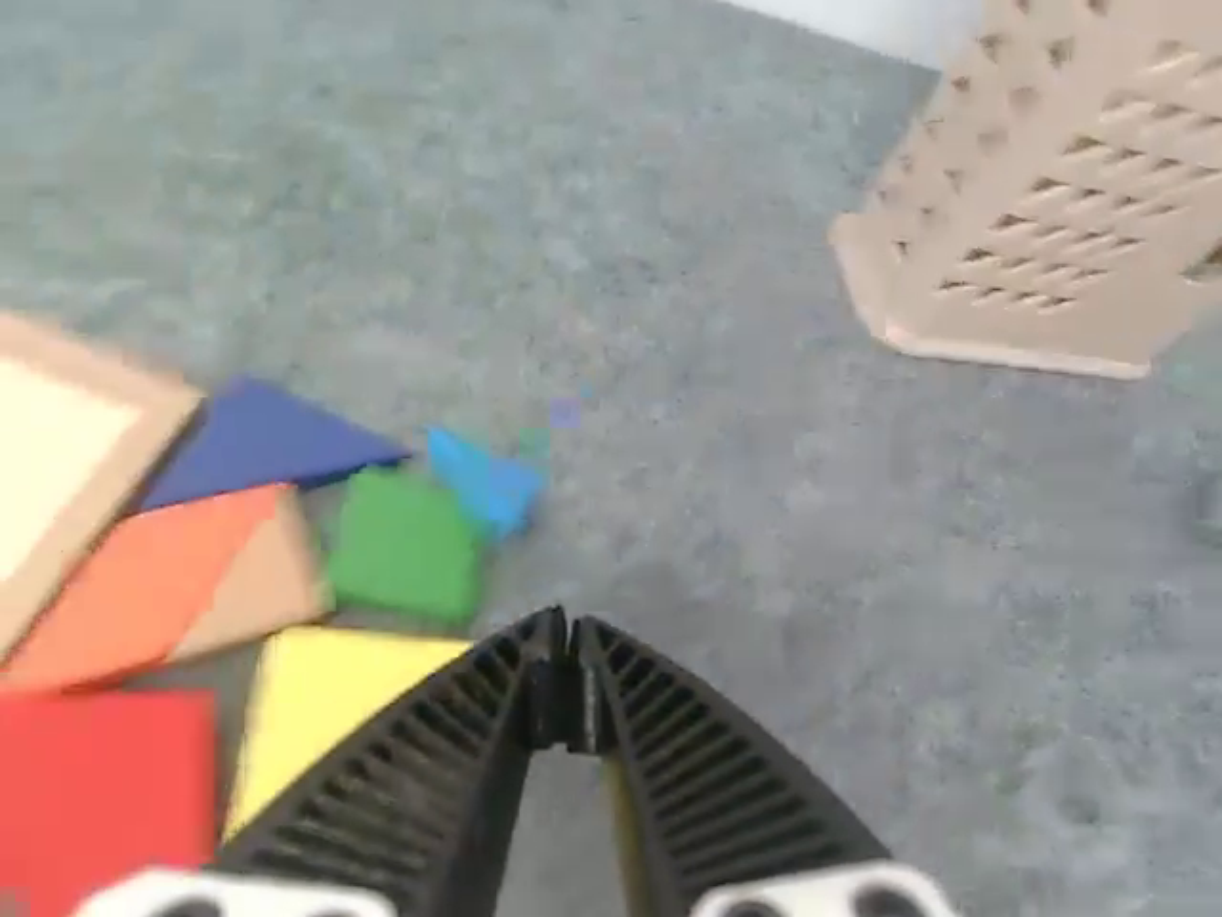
> Which side of the image, left or right, is farther from the green square?
right
> If air were blown at the green square from the outside inward toward the photo's middle, which way would the green square be pushed, left or right?
right
